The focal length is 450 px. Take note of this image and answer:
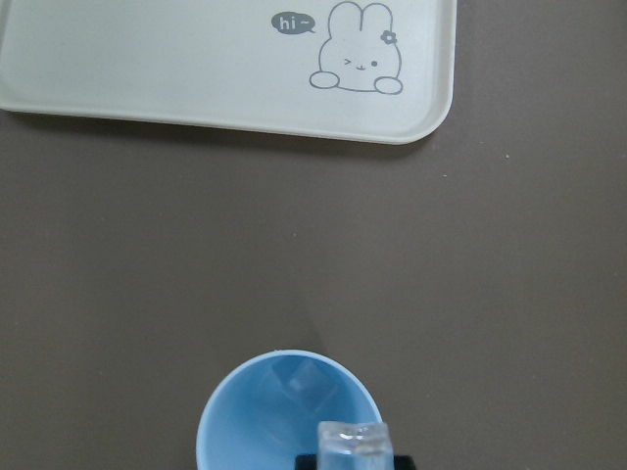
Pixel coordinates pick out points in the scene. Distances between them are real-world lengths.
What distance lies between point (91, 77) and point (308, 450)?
10.36 inches

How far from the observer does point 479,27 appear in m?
0.298

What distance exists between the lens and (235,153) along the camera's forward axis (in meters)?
0.285

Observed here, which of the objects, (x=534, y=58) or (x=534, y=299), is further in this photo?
(x=534, y=58)

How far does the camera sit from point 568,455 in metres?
0.260

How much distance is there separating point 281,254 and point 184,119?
0.335 ft

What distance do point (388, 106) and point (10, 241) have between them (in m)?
0.249

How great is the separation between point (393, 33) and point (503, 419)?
24.8 cm

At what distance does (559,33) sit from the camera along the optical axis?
0.298m

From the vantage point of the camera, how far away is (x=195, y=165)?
0.931ft

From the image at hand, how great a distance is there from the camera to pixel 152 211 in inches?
11.01

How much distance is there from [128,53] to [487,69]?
232mm

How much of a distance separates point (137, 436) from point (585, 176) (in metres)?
0.312

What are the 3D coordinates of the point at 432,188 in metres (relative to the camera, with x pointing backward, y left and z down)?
(-0.282, -0.073, -0.028)

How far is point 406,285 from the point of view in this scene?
0.898 ft

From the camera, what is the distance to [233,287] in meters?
0.273

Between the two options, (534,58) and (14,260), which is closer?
(14,260)

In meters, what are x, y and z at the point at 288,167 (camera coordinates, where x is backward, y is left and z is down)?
(-0.284, 0.016, -0.041)

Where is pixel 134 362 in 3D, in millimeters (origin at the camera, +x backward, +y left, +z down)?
(-266, 106, 76)

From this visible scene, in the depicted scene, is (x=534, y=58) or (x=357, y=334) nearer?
(x=357, y=334)

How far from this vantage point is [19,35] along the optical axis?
11.61 inches
